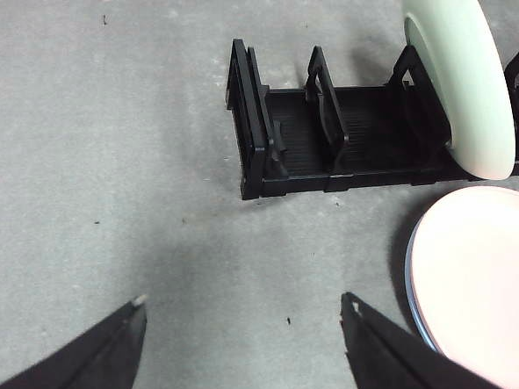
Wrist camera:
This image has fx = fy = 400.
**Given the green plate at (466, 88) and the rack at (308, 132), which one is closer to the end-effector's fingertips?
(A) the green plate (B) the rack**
A

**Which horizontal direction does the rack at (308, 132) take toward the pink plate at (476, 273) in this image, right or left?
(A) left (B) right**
B

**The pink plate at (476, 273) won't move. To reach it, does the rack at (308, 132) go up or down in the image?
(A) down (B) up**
A

